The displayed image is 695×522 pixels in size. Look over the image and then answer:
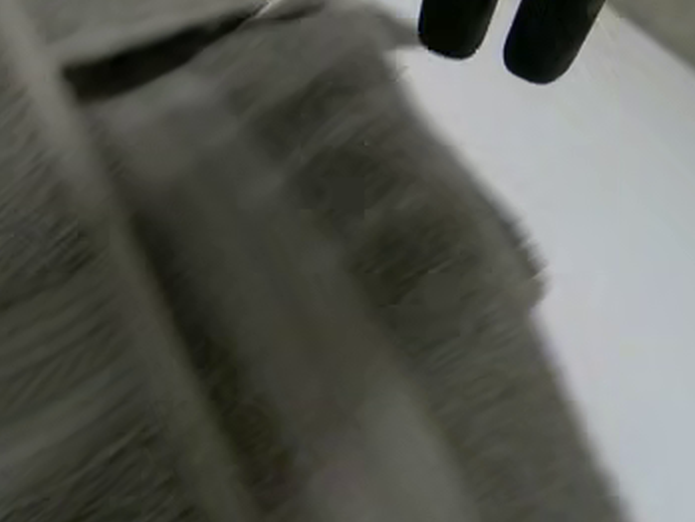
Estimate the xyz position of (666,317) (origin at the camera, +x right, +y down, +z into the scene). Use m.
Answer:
(0.138, 0.024, 0.368)

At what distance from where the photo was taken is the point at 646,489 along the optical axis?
28.3 centimetres

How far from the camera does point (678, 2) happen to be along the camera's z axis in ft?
2.33

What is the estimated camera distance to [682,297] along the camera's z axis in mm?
388

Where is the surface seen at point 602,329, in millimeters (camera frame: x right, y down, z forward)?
(101, 27, 336)

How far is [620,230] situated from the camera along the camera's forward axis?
407mm

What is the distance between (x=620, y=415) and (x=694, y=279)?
133mm

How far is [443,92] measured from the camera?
0.42 meters

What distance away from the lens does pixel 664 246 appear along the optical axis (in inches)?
16.55

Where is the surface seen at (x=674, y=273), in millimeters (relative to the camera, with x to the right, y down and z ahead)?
(154, 6, 401)

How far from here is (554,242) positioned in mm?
368

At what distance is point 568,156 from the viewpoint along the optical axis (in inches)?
17.38

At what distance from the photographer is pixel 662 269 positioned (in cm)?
39.9
